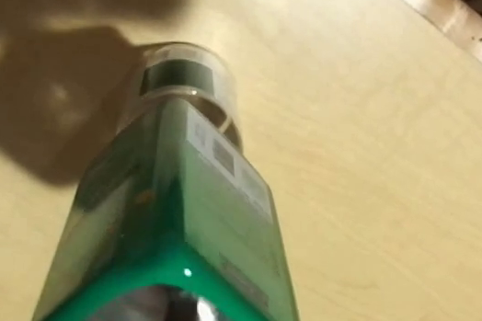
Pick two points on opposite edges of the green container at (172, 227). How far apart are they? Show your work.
Real size ≈ 9.5 cm
Edge pixels: (59, 245), (287, 267)
Apparent size = √((287 − 59)² + (267 − 245)²) = 229 px
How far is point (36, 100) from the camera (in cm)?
50.9
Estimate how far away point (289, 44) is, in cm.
50.3
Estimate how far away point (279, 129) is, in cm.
53.7
